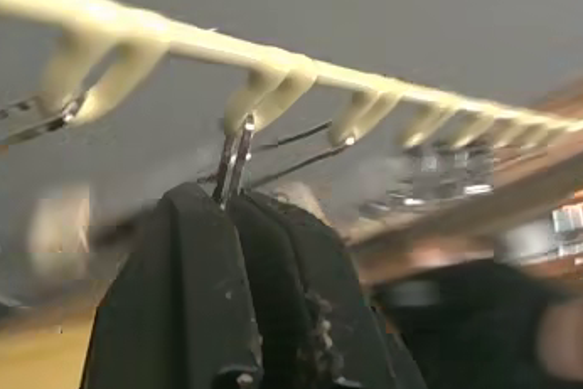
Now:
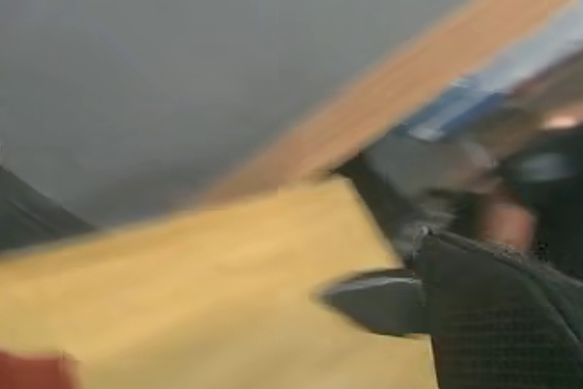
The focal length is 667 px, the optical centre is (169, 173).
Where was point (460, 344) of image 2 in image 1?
on the gripper
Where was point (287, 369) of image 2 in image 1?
out of view
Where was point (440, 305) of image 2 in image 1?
on the gripper
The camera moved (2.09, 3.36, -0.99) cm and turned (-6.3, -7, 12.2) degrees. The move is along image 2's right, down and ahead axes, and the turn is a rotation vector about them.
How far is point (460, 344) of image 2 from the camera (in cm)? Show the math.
Same point in image 1: it moves with the camera, so can't triangulate
Depth ~ 9.2 cm
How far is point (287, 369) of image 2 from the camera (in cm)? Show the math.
Same point in image 1: out of view, so can't triangulate
Depth ~ 44.7 cm
